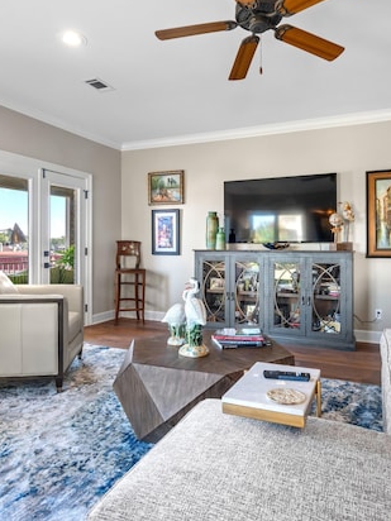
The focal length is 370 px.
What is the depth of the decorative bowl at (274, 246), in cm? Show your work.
Edge pixels: (263, 245), (290, 245)
Physical size across the view ≈ 30.5 cm
Size in pixels = 290 − 263 = 27 px
Depth = focal length × physical size ÷ size in pixels = 370 × 30.5 ÷ 27 = 418.0 cm
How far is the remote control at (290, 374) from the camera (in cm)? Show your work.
Edge pixels: (263, 374), (310, 376)
Physical size across the view ≈ 18.3 cm
Size in pixels = √((310 − 263)² + (376 − 374)²) = 47 px
Depth = focal length × physical size ÷ size in pixels = 370 × 18.3 ÷ 47 = 144.1 cm
